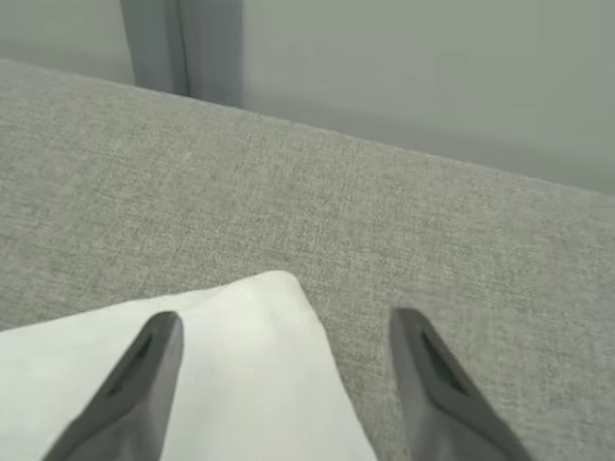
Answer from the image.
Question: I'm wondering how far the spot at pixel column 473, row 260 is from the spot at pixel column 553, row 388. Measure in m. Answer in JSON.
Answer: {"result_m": 0.042}

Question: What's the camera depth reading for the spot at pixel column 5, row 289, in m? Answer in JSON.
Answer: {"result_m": 0.128}

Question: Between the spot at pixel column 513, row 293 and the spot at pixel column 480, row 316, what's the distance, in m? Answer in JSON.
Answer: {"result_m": 0.014}

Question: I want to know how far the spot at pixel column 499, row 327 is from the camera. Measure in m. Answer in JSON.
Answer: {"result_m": 0.144}

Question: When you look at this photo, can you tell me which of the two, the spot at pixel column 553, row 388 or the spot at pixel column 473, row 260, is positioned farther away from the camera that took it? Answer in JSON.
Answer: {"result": "spot at pixel column 473, row 260"}

